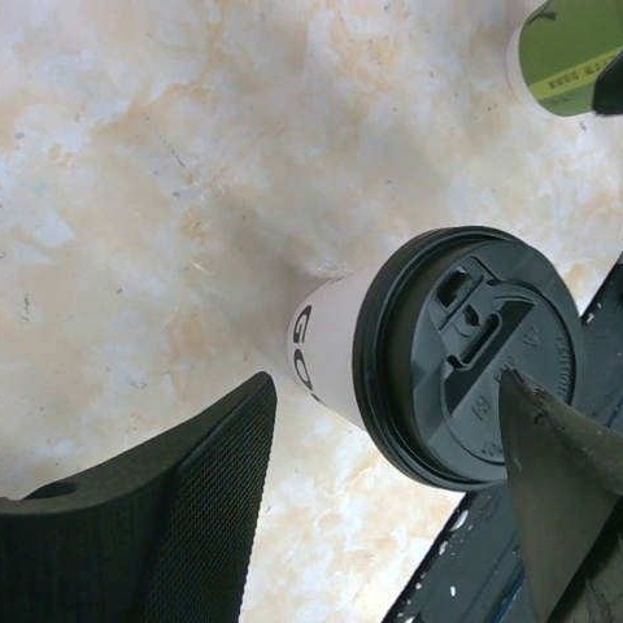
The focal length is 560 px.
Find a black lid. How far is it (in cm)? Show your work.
Pixel: (471, 308)
Edges: (379, 448), (542, 256)
Size in the image = sqrt((542 - 379)**2 + (448 - 256)**2) = 252 px
Physical size ~ 8.3 cm
Depth = focal length * physical size / size in the image = 560 * 8.3 / 252 = 18.4 cm
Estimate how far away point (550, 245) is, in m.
0.359
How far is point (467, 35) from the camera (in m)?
0.326
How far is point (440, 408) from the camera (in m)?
0.169
